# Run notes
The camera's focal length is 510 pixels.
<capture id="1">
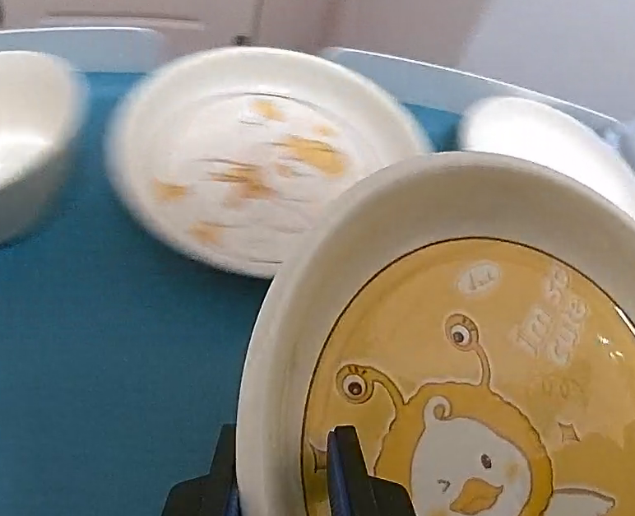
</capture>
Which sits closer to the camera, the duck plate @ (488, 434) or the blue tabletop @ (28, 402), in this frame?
duck plate
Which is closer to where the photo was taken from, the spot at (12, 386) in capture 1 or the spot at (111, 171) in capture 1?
spot at (12, 386) in capture 1
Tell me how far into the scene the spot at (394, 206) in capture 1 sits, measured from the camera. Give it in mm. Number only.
140
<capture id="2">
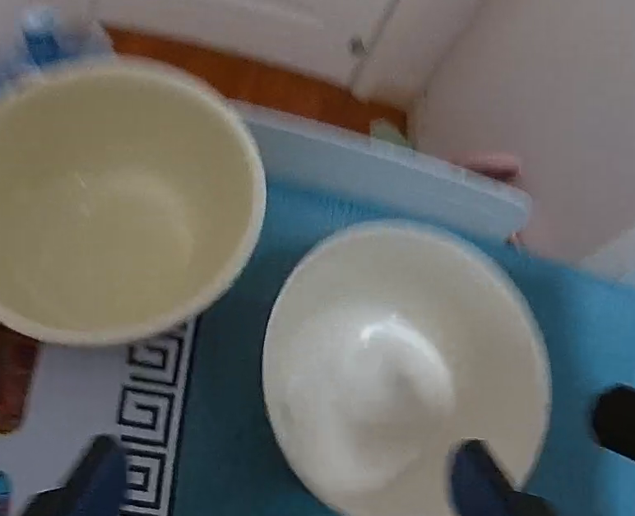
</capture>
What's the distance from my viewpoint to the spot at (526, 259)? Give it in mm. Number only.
251
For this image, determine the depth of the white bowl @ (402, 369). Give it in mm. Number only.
200
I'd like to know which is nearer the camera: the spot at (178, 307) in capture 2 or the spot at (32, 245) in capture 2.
spot at (178, 307) in capture 2
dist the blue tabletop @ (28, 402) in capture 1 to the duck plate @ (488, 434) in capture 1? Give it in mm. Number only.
177
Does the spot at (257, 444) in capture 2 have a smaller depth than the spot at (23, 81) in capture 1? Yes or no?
yes
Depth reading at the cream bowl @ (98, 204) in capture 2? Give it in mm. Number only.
180
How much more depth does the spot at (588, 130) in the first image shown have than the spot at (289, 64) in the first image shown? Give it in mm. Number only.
50
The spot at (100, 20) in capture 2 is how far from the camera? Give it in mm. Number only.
1057
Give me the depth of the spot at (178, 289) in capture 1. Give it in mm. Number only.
224
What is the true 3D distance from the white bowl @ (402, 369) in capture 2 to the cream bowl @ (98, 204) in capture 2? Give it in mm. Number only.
137
